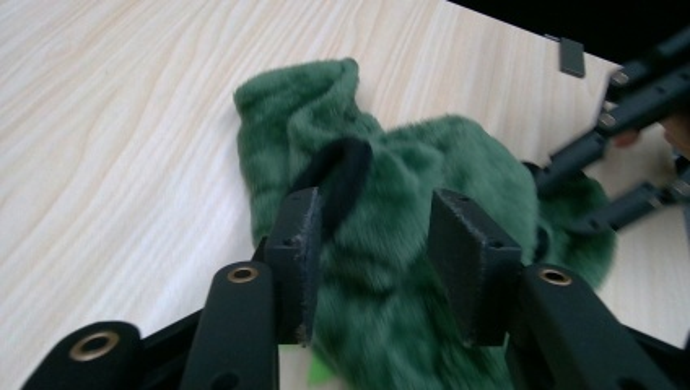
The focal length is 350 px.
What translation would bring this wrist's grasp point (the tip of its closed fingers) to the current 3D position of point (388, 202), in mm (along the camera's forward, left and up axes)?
(47, -10, 4)

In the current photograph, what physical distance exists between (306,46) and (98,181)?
16.3cm

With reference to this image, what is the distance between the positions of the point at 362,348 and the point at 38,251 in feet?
0.52

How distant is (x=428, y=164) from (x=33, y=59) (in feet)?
0.82

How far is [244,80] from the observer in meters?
0.24

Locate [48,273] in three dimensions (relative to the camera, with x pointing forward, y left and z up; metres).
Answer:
(0.162, 0.137, -0.036)

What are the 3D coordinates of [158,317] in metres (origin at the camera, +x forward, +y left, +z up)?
(0.160, 0.085, -0.056)

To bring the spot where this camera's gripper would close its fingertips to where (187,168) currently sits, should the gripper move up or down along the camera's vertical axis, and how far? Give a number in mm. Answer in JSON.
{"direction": "up", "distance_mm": 23}

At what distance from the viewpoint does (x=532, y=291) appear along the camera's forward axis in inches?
2.55

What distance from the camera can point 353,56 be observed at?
263 millimetres

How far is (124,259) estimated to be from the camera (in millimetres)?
170

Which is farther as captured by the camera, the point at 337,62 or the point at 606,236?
the point at 337,62

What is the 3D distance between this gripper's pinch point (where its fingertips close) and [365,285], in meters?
0.05

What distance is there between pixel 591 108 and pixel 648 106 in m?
0.12

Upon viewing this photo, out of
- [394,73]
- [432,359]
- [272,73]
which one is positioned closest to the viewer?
[432,359]

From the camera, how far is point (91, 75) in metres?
0.22

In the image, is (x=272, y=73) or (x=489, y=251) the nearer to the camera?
(x=489, y=251)

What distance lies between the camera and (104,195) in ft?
0.60

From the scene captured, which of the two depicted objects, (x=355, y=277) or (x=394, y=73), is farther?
(x=394, y=73)

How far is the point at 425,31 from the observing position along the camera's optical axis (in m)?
0.29

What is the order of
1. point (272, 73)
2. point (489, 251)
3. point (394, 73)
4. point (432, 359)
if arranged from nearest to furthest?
point (489, 251) < point (432, 359) < point (272, 73) < point (394, 73)

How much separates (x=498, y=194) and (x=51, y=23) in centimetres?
30.0

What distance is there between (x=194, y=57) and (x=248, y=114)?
70 millimetres

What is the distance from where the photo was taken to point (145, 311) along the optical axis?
16.1 cm

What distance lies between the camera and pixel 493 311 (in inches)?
2.99

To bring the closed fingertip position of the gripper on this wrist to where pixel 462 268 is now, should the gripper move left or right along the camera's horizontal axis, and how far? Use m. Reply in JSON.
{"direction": "right", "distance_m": 0.018}

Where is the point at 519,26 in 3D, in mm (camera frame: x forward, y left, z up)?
(339, -169, 163)
